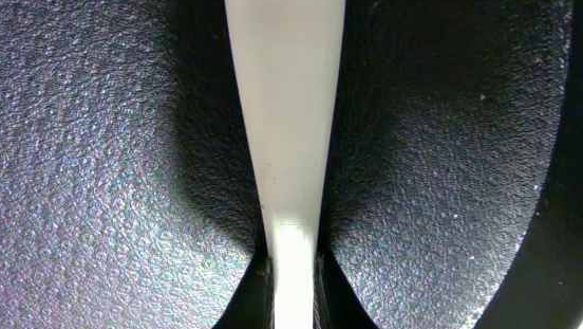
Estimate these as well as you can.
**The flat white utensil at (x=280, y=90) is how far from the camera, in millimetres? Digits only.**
71

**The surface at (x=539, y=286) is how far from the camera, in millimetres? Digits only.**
93

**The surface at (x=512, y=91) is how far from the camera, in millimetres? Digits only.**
72

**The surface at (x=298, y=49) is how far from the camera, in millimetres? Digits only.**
67

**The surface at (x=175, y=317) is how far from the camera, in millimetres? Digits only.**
105

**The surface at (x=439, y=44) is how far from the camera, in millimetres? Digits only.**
67

